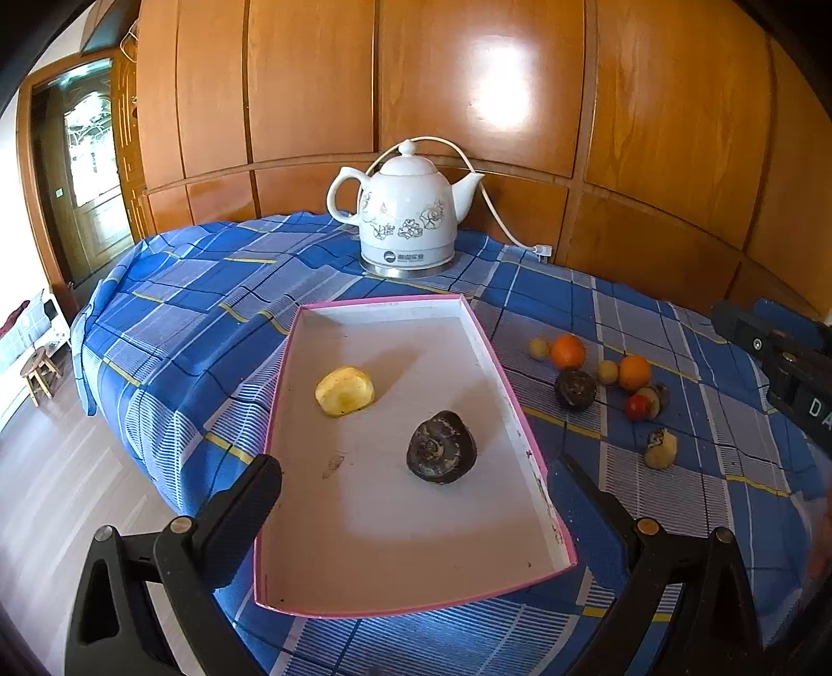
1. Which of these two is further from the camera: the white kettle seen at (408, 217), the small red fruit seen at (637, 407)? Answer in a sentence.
Of the pair the white kettle seen at (408, 217) and the small red fruit seen at (637, 407), the one farther out is the white kettle.
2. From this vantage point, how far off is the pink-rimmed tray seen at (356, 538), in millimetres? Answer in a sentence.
The camera is separated from the pink-rimmed tray seen at (356, 538) by 185 mm.
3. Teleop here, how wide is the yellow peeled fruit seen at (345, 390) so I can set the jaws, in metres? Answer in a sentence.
A gripper closing on the yellow peeled fruit seen at (345, 390) needs an opening of about 0.048 m.
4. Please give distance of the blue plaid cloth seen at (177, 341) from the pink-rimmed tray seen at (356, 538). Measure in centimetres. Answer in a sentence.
The 3D distance between the blue plaid cloth seen at (177, 341) and the pink-rimmed tray seen at (356, 538) comes to 34.8 cm.
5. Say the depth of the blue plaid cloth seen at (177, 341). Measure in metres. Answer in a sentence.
The range from the camera to the blue plaid cloth seen at (177, 341) is 0.340 m.
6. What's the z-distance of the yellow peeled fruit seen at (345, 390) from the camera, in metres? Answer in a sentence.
The distance from the camera to the yellow peeled fruit seen at (345, 390) is 0.257 m.
